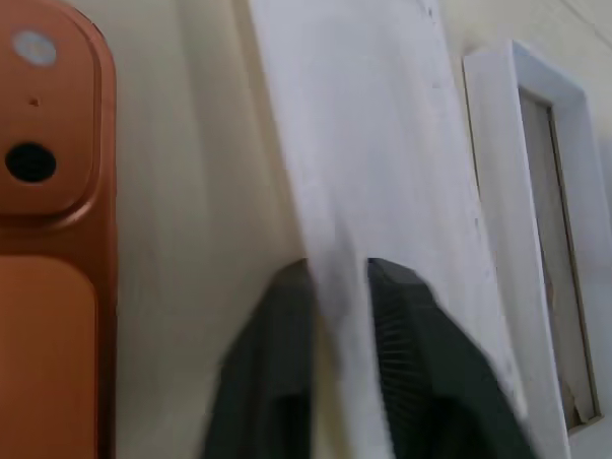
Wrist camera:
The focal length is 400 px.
the spot at (334, 29) distance from viewpoint	123 mm
the spot at (334, 29)–the spot at (11, 217) distance	101 mm
d(the spot at (238, 164), the spot at (376, 13))	78 mm
